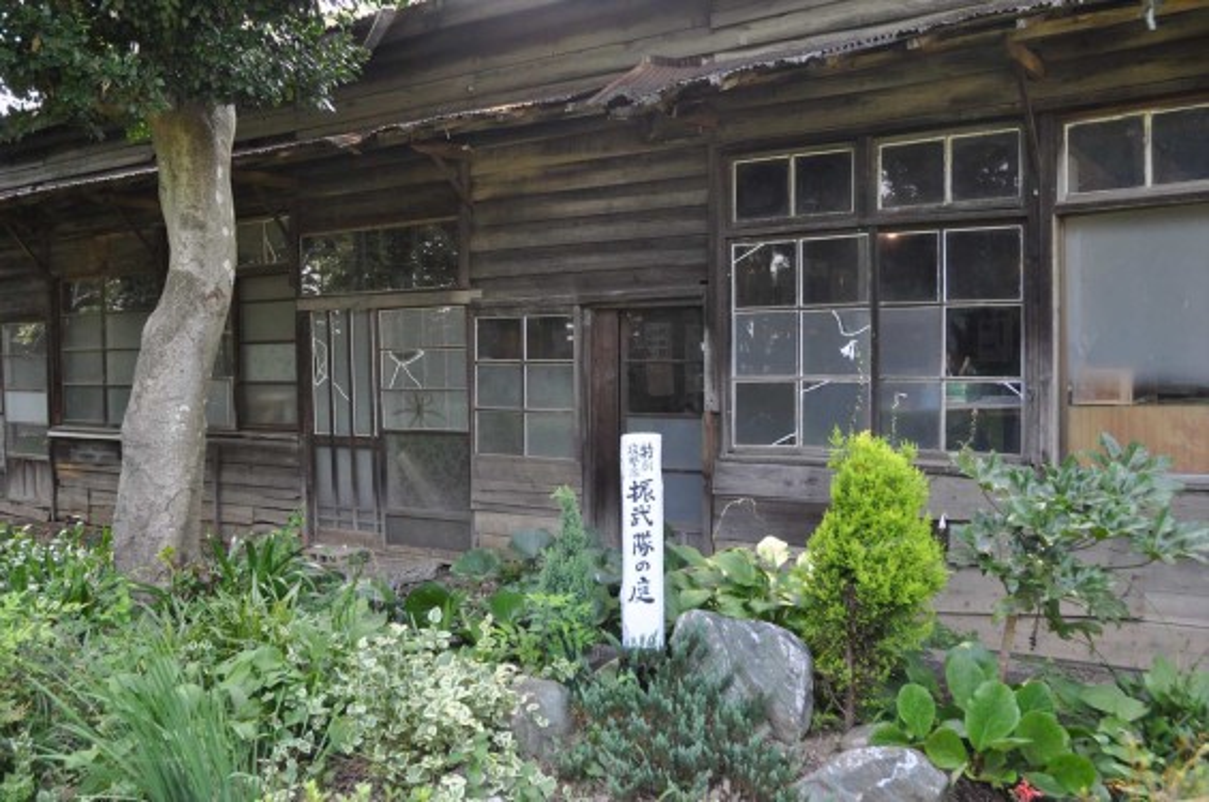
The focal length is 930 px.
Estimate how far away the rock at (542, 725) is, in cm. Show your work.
Endpoints: (543, 678), (543, 763)
Physical size ≈ 33.7 cm
Size in the image = 763 - 678 = 85 px
Distance from the camera = focal length · physical size / size in the image = 930 · 33.7 / 85 = 368.7 cm
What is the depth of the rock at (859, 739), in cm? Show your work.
Endpoints: (839, 749), (875, 725)
Physical size ≈ 17.2 cm
Size in the image = √((875 - 839)² + (749 - 725)²) = 43 px
Distance from the camera = focal length · physical size / size in the image = 930 · 17.2 / 43 = 372.0 cm
